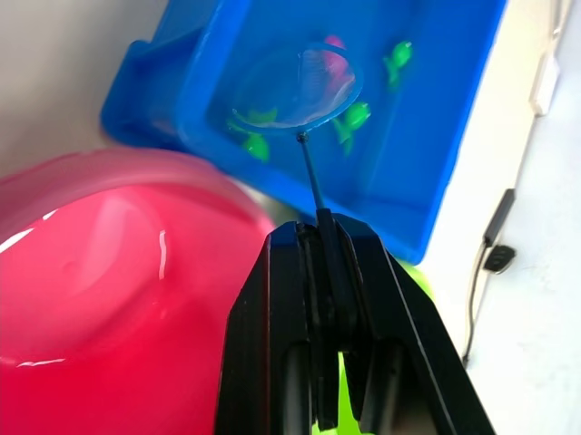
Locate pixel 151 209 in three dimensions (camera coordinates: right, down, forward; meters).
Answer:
(-0.062, -0.002, 0.156)

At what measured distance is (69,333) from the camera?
149mm

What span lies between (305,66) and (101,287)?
0.147m

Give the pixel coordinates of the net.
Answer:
[295,87]

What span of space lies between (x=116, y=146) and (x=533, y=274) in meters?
0.656

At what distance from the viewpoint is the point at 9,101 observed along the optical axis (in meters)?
0.123

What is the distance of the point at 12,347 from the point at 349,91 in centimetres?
17.9

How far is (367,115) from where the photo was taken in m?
0.254

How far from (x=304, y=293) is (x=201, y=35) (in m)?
0.100

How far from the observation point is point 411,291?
6.4cm

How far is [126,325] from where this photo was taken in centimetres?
16.3

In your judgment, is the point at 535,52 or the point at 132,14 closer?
the point at 132,14

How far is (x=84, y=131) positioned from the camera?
13.8 centimetres

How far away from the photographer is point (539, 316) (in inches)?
21.99

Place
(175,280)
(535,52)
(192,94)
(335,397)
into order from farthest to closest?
1. (535,52)
2. (175,280)
3. (192,94)
4. (335,397)

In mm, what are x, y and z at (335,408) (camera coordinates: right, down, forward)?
(8, 36, 65)

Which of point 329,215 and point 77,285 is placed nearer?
point 329,215

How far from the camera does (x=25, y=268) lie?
0.442ft
